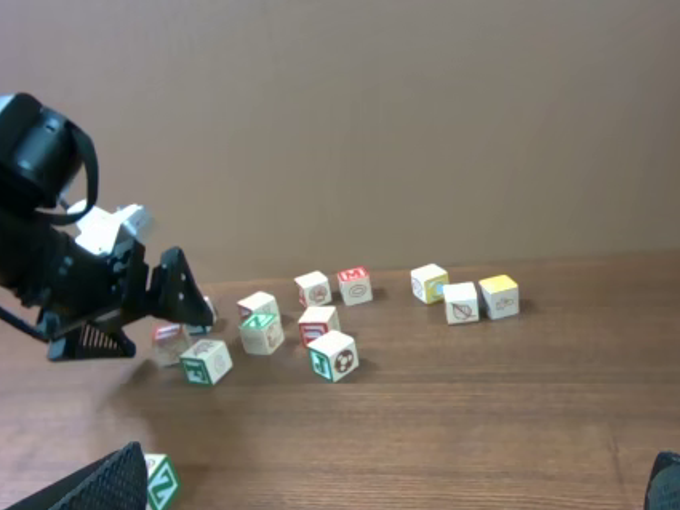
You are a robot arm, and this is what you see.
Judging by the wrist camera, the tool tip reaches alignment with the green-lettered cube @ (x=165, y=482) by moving down.
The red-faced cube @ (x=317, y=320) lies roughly 40.1 cm from the fingertips.
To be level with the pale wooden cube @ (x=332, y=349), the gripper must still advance 30.8 cm.
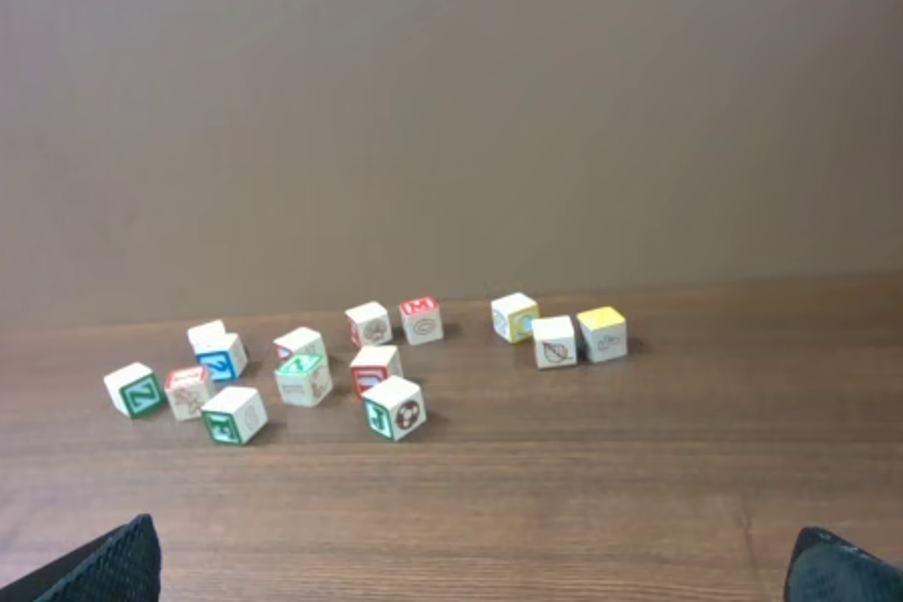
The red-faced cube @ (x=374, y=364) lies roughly 40.1 cm from the fingertips.
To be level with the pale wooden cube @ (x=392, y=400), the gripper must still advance 30.7 cm.
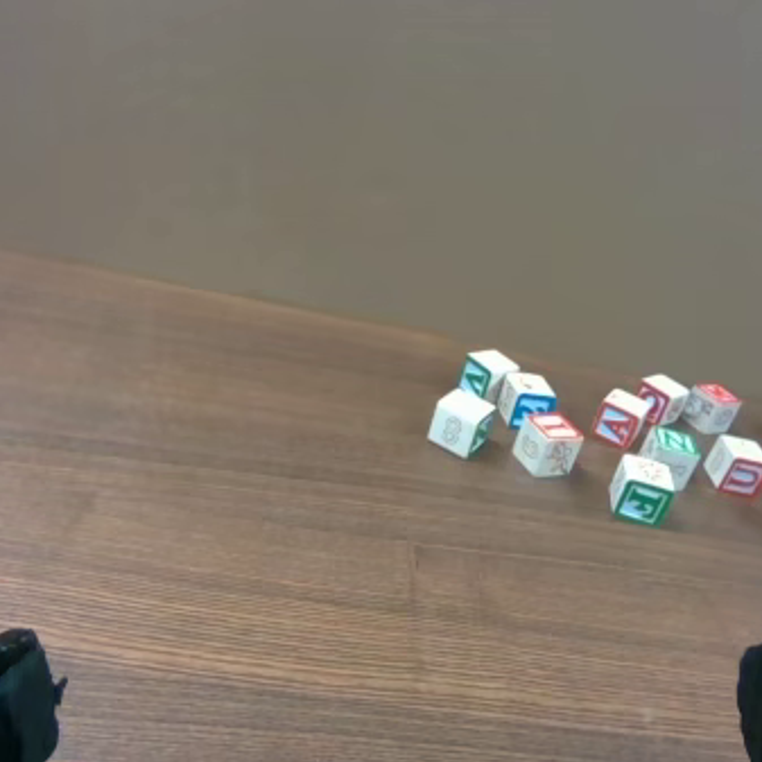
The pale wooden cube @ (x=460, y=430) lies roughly 37.4 cm from the fingertips.
